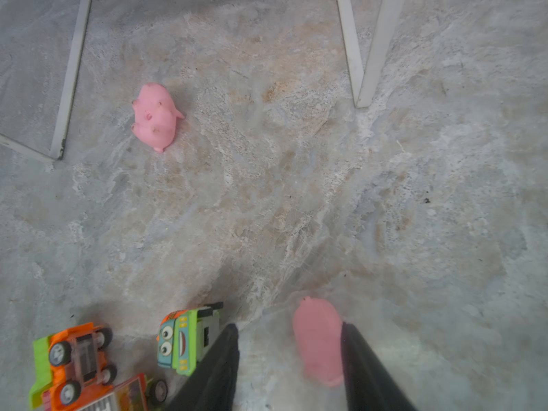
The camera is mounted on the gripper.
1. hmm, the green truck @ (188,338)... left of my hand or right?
For the green truck @ (188,338), it's left.
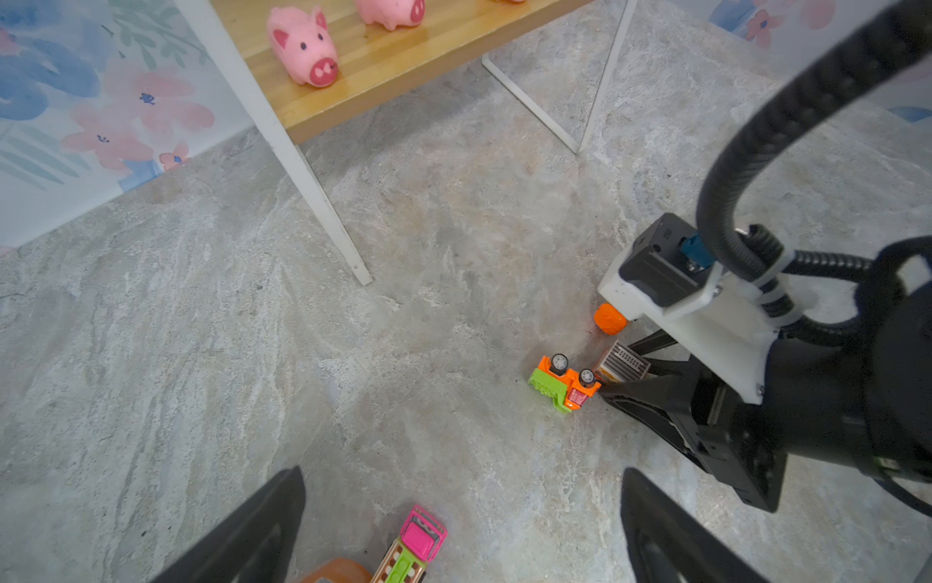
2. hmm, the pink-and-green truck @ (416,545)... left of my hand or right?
For the pink-and-green truck @ (416,545), it's left.
